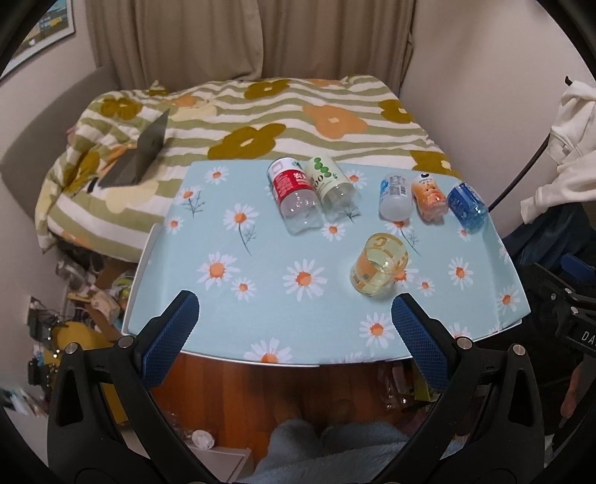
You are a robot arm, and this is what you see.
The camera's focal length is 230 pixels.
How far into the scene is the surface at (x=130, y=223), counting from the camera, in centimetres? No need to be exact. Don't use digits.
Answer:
sixty-six centimetres
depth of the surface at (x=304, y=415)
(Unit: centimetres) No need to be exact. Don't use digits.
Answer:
seventy-four centimetres
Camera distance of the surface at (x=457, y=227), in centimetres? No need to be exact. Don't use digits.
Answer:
forty centimetres
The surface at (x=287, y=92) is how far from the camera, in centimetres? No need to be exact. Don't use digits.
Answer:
one hundred two centimetres
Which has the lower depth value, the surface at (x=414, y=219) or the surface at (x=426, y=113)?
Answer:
the surface at (x=414, y=219)
